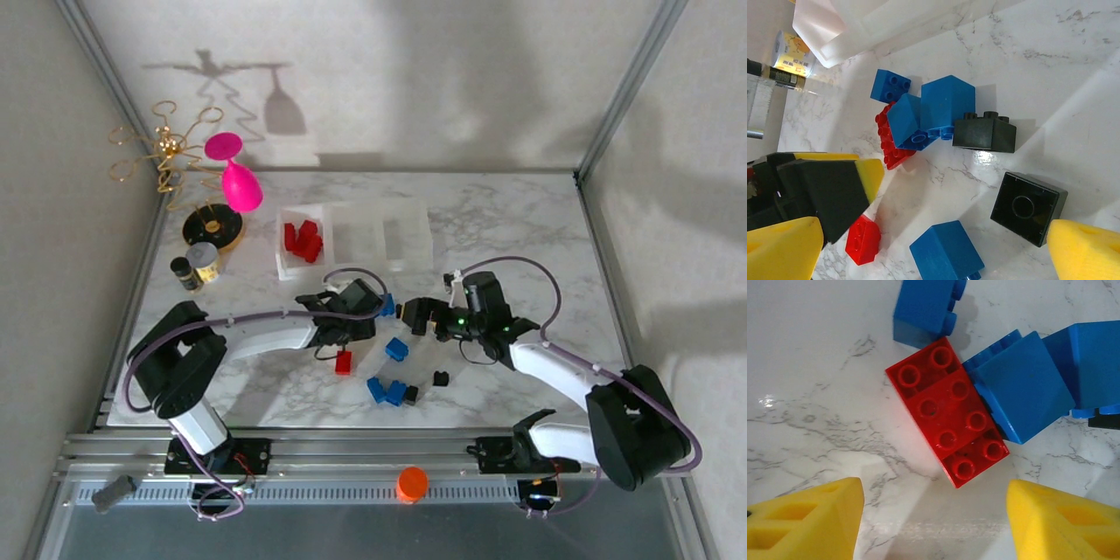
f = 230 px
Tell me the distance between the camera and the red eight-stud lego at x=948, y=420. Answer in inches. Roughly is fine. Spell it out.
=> Four inches
